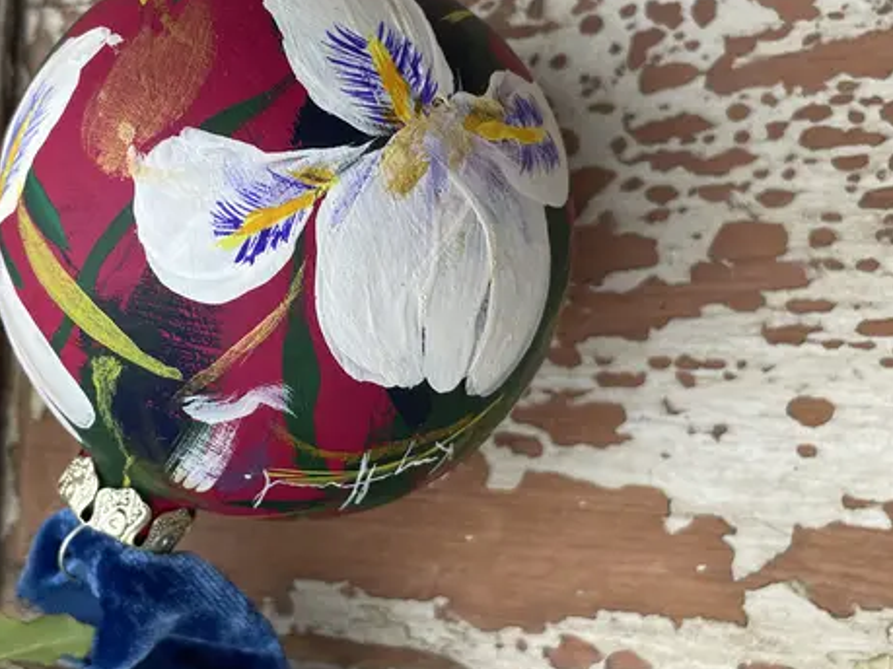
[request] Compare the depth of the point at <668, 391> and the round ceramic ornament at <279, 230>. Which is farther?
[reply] point at <668, 391>
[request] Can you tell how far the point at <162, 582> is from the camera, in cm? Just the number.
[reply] 25.4
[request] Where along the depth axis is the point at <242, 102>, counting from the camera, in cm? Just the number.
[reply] 20.6
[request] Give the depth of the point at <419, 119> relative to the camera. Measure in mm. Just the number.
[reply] 208
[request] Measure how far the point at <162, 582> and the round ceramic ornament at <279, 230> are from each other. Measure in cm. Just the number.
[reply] 7.5
